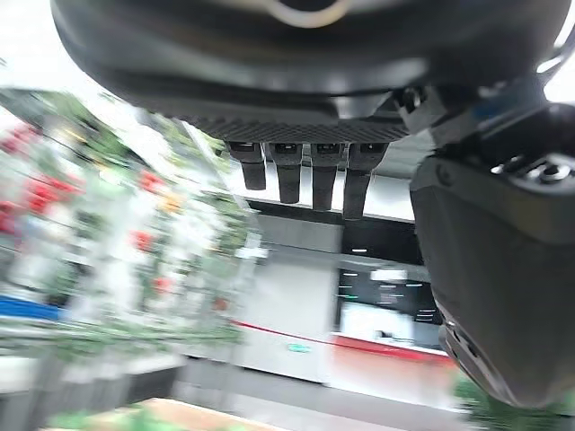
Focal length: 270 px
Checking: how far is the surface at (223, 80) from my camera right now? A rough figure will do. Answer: 5 centimeters from the camera.
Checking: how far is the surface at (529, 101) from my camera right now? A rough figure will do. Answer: 5 centimeters from the camera.
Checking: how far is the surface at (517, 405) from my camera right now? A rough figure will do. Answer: 7 centimeters from the camera.
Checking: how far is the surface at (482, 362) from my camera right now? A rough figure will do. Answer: 7 centimeters from the camera.
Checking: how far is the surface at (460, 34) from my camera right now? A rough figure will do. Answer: 4 centimeters from the camera.
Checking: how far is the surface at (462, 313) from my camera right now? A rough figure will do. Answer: 7 centimeters from the camera.
